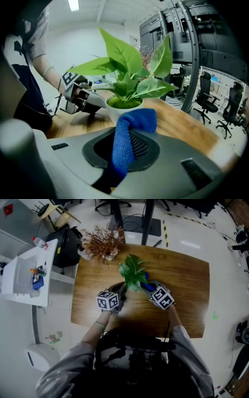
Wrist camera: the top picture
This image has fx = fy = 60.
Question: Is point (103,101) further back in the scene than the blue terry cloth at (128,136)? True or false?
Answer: true

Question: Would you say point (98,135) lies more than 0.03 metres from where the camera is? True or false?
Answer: true

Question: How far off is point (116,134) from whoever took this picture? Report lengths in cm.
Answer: 7.6 centimetres

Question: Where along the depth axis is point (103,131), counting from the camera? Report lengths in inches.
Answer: 3.2 inches

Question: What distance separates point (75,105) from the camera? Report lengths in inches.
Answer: 6.3 inches

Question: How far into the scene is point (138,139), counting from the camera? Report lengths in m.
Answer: 0.068 metres

